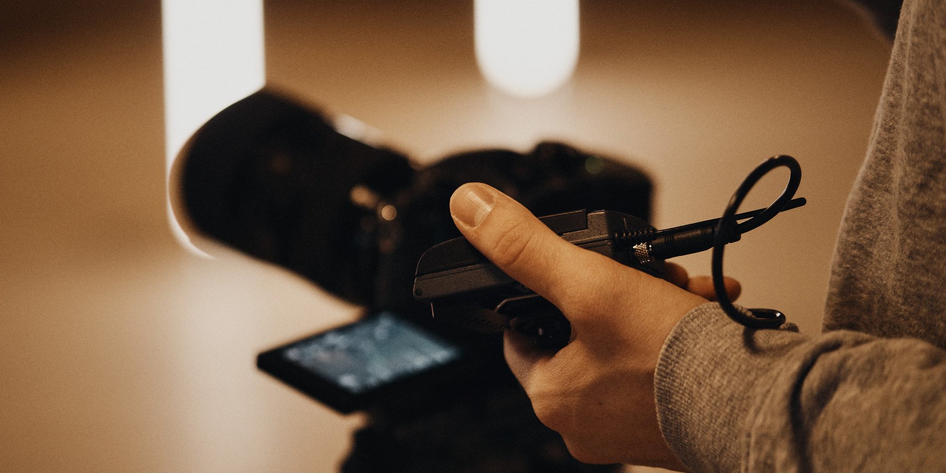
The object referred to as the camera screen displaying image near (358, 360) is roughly 8.5cm long.
